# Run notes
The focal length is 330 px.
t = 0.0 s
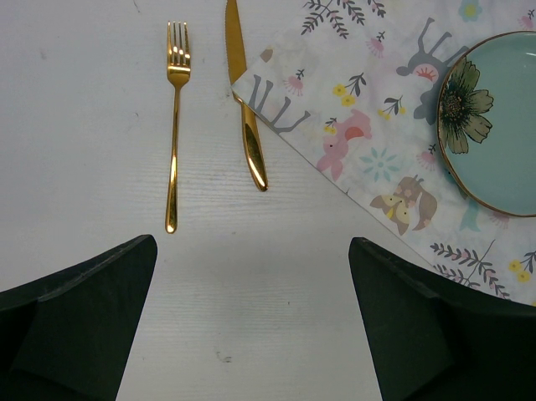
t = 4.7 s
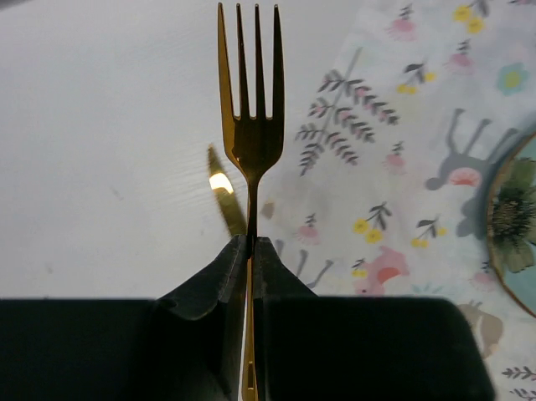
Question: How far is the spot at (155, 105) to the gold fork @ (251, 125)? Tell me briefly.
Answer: Just about 20.3 cm.

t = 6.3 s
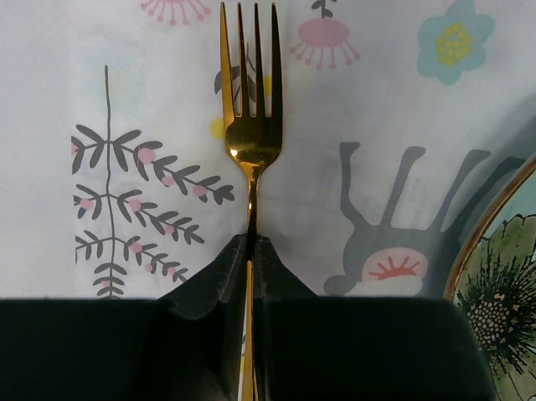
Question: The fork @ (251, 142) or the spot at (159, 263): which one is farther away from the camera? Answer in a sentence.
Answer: I think the spot at (159, 263).

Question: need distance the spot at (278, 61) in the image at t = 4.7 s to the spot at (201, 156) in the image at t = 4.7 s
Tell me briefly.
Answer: About 18.7 cm, straight-line.

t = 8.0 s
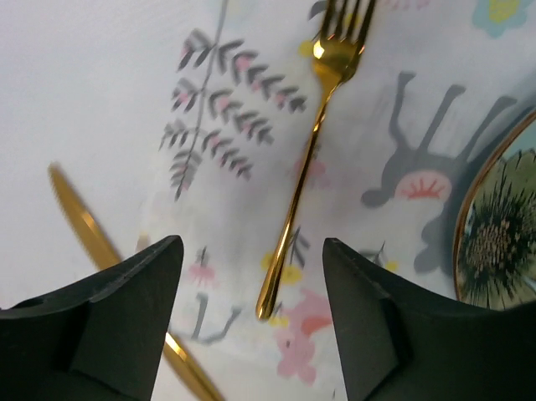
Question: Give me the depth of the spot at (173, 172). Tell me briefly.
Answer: 19.9 cm or so.

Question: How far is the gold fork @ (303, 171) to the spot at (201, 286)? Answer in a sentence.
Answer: My estimate is 10.4 cm.

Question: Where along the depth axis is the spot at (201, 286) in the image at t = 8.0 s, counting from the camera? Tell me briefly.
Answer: About 22.1 cm from the camera.

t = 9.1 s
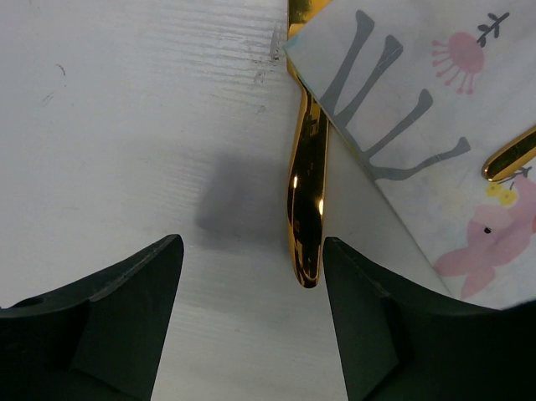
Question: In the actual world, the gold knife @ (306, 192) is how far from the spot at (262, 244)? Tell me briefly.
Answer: roughly 3.5 cm

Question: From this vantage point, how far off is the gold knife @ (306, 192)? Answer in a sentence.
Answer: It's roughly 14.7 cm from the lens.

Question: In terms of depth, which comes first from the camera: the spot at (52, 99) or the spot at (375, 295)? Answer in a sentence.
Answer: The spot at (375, 295) is nearer the lens.

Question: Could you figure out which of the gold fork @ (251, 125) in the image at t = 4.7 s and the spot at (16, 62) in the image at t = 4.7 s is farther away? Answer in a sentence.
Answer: It would be the spot at (16, 62) in the image at t = 4.7 s.

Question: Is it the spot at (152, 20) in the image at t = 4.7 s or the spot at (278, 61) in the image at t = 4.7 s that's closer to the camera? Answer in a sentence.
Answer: The closer one is the spot at (278, 61) in the image at t = 4.7 s.

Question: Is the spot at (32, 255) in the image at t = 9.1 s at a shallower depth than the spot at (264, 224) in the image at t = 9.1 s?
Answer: no

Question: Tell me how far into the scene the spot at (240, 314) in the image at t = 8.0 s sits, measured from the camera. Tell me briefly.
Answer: Approximately 22.3 cm.

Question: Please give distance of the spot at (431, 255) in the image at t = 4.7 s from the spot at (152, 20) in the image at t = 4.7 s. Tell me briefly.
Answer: Around 32.8 cm, point to point.

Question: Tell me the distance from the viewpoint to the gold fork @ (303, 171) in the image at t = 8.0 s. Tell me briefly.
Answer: About 18.5 cm from the camera.

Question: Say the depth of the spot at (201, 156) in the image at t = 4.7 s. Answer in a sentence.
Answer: The camera is 30.0 cm from the spot at (201, 156) in the image at t = 4.7 s.

